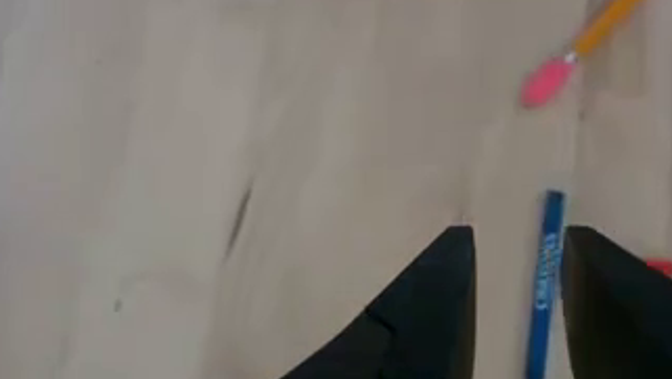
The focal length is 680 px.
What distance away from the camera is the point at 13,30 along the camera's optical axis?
0.930 ft

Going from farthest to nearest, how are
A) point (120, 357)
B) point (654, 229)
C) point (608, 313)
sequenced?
1. point (654, 229)
2. point (120, 357)
3. point (608, 313)

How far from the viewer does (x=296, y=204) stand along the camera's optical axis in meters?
0.281

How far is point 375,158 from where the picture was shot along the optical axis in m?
0.285

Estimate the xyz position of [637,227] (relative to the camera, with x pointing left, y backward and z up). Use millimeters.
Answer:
(-135, -289, -18)

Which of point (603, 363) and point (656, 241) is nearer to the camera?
point (603, 363)

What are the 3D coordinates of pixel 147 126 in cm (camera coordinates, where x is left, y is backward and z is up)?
(7.3, -28.2, 2.5)

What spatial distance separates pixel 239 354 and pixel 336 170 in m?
0.080

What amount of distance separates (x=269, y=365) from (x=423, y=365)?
0.706 feet

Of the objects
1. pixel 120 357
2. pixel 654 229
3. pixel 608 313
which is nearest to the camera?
pixel 608 313

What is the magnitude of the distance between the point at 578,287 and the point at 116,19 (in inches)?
9.72

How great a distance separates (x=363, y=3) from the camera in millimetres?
295

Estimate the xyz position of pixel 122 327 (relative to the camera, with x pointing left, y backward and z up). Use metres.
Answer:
(0.077, -0.270, -0.051)

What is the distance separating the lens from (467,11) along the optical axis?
29.8cm

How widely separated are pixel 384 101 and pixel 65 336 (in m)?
0.149

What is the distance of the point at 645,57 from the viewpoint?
11.85 inches

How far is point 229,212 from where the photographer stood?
279mm

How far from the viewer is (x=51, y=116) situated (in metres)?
0.280

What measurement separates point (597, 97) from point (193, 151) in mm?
178

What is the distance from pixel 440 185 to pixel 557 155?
5.6cm

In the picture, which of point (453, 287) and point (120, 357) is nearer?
point (453, 287)

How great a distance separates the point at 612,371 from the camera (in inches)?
2.88

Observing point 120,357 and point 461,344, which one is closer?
point 461,344
